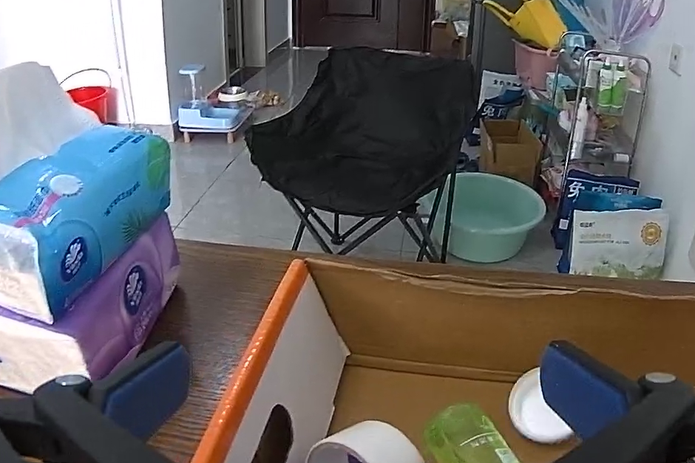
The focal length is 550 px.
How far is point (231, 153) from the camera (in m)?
2.473
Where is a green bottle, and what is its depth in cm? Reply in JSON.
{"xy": [472, 453], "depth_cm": 22.2}
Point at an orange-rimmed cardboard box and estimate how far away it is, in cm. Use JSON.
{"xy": [560, 300], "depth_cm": 27.3}
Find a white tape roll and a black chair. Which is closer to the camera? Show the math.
White tape roll: at (369, 461), depth ≈ 19.3 cm
Black chair: at (361, 146), depth ≈ 150.9 cm
Comparison: 19.3 < 150.9
Closer: white tape roll
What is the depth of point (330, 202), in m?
1.296
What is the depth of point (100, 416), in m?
0.078
